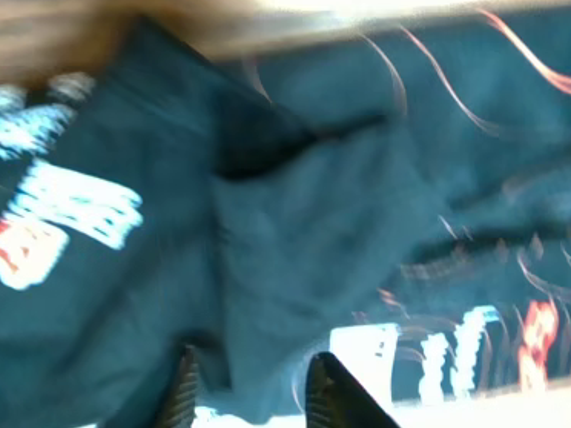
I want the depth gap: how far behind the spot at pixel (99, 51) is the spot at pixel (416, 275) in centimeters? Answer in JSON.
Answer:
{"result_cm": 5.4}
